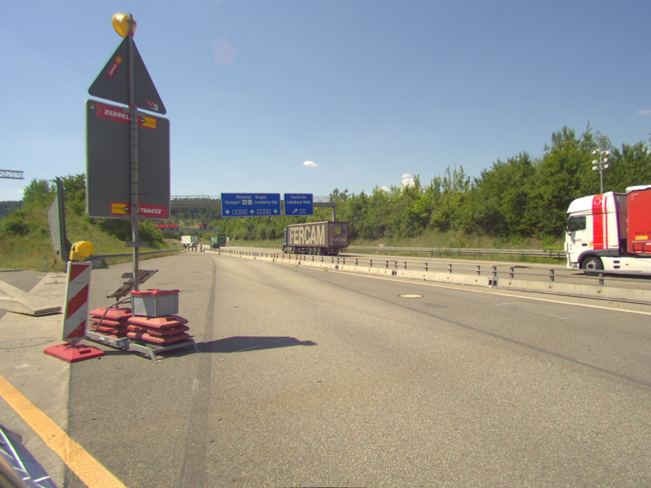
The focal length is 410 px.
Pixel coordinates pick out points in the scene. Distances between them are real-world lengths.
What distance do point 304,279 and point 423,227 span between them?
126ft

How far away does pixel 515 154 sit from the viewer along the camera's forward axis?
42.2m

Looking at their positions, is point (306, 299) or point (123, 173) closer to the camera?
point (123, 173)

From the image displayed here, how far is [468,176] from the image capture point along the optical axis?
172 ft

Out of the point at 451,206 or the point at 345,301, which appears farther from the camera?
the point at 451,206

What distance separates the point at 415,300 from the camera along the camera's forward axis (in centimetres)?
1062

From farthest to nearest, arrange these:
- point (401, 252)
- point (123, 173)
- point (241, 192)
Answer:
point (241, 192), point (401, 252), point (123, 173)

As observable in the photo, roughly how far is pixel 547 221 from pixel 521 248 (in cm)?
509

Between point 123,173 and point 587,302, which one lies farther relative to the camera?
point 587,302

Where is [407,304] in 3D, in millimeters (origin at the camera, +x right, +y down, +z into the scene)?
(1998, 1429, 9803)

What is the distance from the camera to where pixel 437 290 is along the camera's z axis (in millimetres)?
13187

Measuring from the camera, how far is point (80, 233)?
54074 millimetres

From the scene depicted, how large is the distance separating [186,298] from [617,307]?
10.8 m

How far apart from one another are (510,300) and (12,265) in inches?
1335

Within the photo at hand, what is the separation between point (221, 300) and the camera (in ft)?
35.2

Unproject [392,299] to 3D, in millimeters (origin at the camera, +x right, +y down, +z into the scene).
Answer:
(1800, 1437, 10794)

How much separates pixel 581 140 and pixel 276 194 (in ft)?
136

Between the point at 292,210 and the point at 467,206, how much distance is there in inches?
1120

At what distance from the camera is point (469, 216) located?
145 ft

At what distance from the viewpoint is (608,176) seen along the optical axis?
31.9 m

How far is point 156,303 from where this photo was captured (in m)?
10.2

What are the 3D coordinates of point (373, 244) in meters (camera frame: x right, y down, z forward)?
(7.18, 0.01, 60.75)

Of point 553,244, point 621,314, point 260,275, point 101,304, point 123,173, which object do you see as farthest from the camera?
point 553,244
